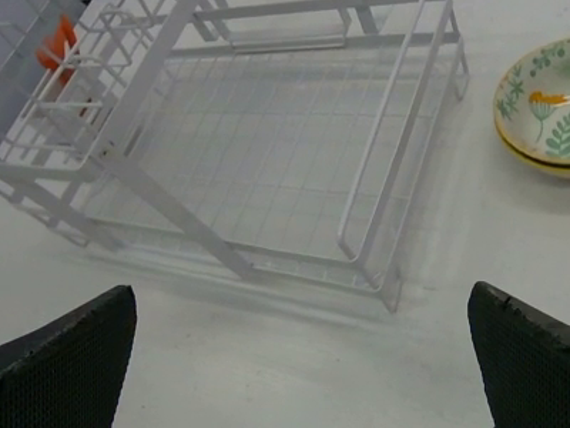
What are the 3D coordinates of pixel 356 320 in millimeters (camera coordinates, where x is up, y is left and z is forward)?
(-89, -61, 469)

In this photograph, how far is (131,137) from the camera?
0.73 m

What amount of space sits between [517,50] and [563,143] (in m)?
0.14

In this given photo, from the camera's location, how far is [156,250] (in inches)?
24.01

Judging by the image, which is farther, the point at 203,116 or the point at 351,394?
the point at 203,116

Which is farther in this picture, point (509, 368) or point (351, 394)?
point (351, 394)

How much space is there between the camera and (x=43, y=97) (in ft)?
1.89

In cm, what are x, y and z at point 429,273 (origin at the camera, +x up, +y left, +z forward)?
(-4.9, -12.0, 46.1)

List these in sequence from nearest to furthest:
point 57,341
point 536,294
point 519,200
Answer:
point 57,341, point 536,294, point 519,200

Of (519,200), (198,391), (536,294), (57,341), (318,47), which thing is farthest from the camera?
(318,47)

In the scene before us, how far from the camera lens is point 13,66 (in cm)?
43.4

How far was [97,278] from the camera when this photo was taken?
62.9 cm

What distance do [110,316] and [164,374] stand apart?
1.386 feet

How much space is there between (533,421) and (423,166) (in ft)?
1.39

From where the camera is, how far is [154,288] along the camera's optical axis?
0.58m

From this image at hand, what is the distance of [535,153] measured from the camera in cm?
40.4

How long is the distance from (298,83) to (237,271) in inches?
10.86

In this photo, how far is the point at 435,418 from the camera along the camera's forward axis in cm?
40.3

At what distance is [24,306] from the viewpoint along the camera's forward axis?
660mm

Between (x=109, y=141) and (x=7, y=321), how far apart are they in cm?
43.2

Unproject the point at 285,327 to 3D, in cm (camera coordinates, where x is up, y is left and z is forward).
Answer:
(-10.0, -0.1, 49.6)

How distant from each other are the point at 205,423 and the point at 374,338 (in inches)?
6.42

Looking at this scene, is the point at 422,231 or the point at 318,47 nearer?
the point at 422,231
